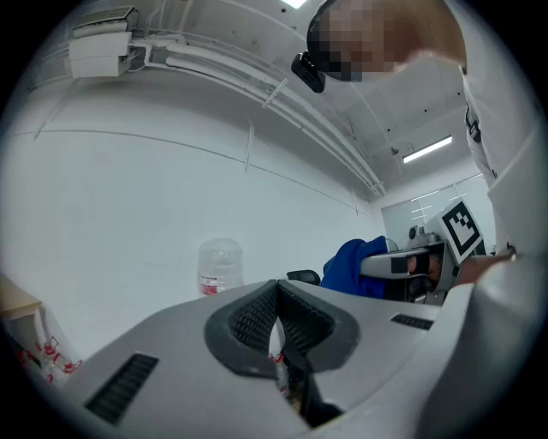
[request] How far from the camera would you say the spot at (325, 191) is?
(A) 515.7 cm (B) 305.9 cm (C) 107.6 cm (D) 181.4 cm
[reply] D
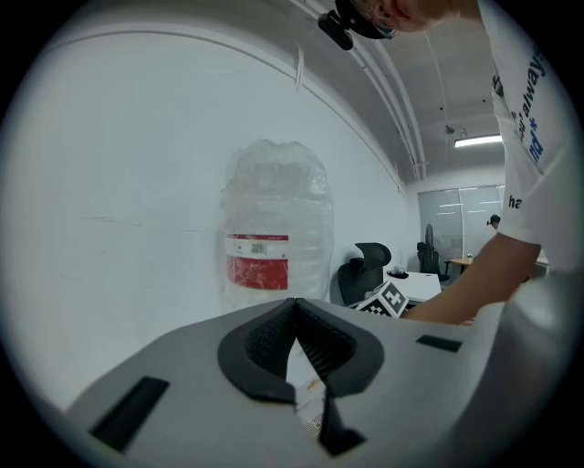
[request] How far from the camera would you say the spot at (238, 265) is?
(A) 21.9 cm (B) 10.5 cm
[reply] A
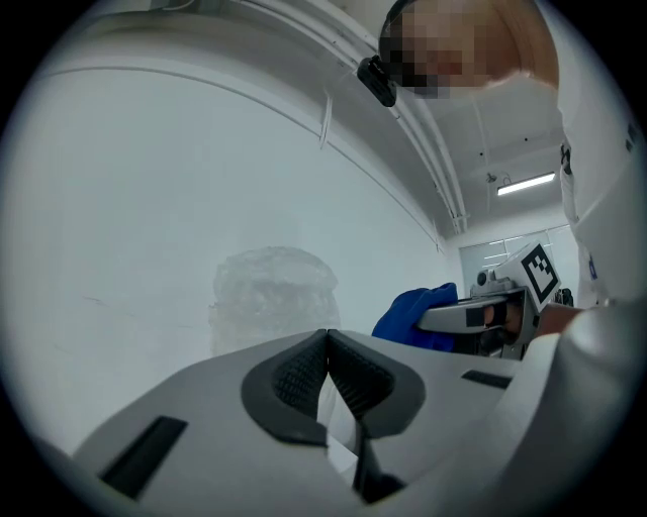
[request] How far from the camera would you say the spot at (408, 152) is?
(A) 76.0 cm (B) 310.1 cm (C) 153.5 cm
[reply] C
